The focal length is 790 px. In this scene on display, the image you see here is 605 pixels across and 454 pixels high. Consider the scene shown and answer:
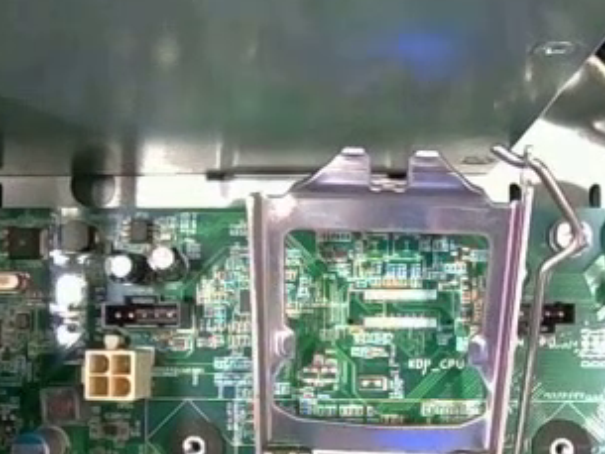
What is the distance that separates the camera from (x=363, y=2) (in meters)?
0.086

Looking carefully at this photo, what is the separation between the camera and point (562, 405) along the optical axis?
155 mm

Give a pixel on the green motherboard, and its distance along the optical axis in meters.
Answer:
(0, 425), 0.162 meters

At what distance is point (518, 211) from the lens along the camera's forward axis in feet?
0.430

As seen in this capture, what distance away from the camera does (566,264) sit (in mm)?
159

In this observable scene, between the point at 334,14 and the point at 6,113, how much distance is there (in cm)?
6.5

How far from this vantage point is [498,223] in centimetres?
13.3

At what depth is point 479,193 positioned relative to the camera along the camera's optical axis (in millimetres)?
131

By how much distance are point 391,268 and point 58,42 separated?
0.084 m

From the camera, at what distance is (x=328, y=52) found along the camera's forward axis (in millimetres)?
101

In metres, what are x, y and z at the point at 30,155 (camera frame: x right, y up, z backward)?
(-0.053, 0.014, -0.159)

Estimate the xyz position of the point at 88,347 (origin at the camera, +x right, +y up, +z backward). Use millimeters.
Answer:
(-44, -25, -163)

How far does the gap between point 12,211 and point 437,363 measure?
0.309 ft

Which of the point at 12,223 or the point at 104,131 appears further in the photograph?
the point at 12,223

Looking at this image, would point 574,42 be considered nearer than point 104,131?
Yes

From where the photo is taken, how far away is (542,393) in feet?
0.510

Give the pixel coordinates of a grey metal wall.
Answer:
(199,6)

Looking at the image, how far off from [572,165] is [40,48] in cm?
11.5

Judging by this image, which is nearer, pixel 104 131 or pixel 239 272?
pixel 104 131
